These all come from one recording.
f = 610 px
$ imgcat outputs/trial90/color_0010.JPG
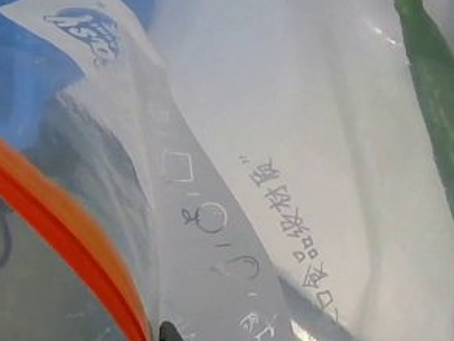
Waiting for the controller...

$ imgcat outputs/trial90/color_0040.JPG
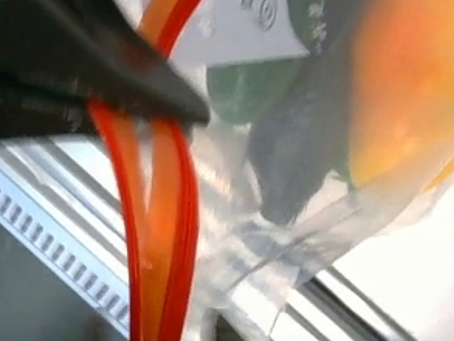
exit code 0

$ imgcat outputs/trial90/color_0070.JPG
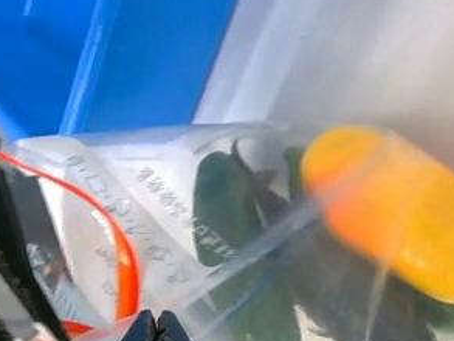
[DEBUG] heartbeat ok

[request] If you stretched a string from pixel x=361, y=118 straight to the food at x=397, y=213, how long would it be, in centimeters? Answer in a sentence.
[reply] The 3D distance between pixel x=361, y=118 and the food at x=397, y=213 comes to 8.8 centimetres.
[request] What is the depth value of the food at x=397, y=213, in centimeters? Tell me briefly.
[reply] The depth at the food at x=397, y=213 is 31.2 centimetres.
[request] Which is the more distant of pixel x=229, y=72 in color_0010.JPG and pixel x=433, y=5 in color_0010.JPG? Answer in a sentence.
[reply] Looking at pixel x=229, y=72 in color_0010.JPG and pixel x=433, y=5 in color_0010.JPG, the one further back is pixel x=229, y=72 in color_0010.JPG.
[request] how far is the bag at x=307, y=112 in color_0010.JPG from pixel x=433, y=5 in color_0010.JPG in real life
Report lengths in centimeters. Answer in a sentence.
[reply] As the crow flies, pixel x=433, y=5 in color_0010.JPG to the bag at x=307, y=112 in color_0010.JPG is 8.7 centimetres.
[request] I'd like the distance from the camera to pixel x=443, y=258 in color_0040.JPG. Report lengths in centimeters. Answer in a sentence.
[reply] From the lens, pixel x=443, y=258 in color_0040.JPG is about 35.7 centimetres away.
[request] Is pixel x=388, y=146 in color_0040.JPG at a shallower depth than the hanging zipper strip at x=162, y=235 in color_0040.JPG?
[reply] nope
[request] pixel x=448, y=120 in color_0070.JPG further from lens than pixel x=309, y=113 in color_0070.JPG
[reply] nope
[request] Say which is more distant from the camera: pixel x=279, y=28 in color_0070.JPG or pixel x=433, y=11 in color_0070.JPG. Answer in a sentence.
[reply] Of pixel x=279, y=28 in color_0070.JPG and pixel x=433, y=11 in color_0070.JPG, the camera is farther from pixel x=279, y=28 in color_0070.JPG.
